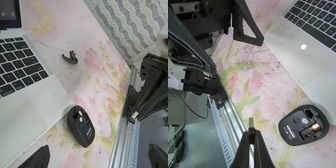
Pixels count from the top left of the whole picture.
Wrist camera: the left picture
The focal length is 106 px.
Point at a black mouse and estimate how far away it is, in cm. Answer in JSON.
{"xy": [81, 129], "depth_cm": 24.2}
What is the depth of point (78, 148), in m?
0.257
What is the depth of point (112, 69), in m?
0.505
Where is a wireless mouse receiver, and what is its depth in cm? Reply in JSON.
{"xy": [135, 114], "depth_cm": 16.7}
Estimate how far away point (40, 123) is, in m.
0.211
